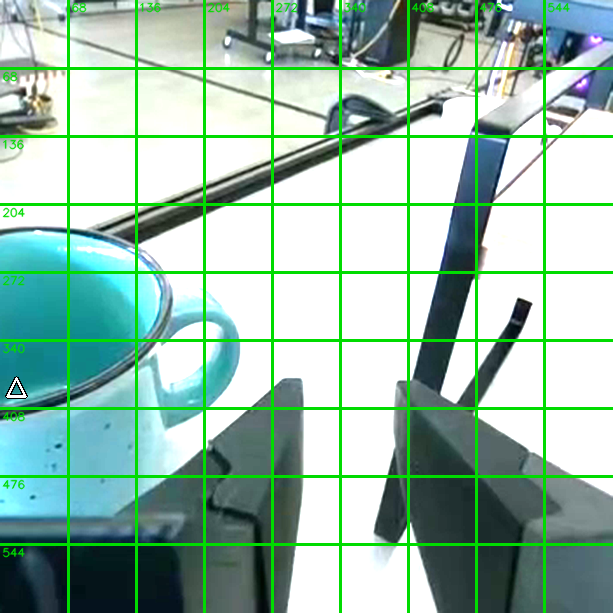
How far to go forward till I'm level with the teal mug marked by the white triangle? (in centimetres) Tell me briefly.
12.7 centimetres or so.
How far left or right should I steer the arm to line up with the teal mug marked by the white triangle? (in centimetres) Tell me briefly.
My estimate is 13.8 centimetres to the left.
